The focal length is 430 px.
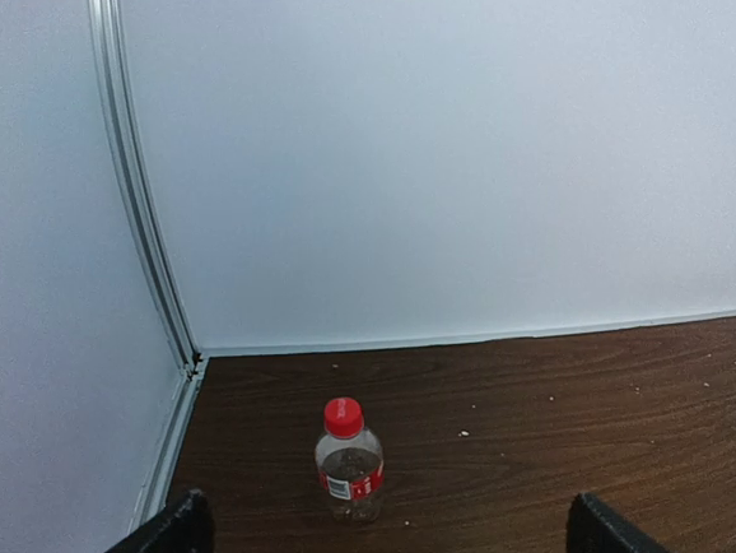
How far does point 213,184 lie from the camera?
54.1cm

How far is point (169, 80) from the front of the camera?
47.0 cm

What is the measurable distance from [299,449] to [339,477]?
15.7 centimetres

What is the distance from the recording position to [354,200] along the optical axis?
56.2 cm

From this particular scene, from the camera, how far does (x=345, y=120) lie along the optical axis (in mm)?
510

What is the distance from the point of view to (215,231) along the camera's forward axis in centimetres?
57.4

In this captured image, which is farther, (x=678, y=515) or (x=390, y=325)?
(x=390, y=325)

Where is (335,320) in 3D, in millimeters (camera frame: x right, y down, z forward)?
(-49, 67, 649)

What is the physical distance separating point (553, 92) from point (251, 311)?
21.00 inches

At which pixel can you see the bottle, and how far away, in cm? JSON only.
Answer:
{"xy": [349, 472], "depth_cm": 34.2}

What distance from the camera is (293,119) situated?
507mm

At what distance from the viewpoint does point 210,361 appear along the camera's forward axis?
0.631 meters

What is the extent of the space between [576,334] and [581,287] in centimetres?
7.9

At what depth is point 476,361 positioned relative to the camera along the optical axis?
60.8 centimetres

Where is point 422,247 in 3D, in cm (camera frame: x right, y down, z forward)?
(7.6, -4.0, 59.6)

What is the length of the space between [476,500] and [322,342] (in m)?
0.345

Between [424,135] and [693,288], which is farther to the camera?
[693,288]

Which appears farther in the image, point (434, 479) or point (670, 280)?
point (670, 280)
